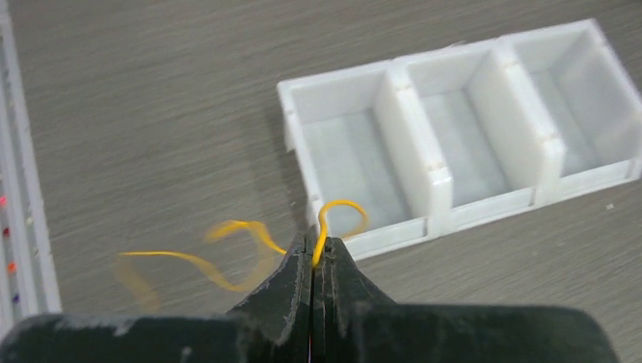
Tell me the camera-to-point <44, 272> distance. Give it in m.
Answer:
approx. 0.410 metres
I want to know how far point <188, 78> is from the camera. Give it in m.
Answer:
approx. 0.499 metres
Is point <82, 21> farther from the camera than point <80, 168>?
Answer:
yes
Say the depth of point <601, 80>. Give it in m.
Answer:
approx. 0.457 metres
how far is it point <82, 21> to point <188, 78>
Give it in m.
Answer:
approx. 0.160 metres
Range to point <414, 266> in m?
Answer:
approx. 0.431 metres
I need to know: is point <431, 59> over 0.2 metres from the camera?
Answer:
yes
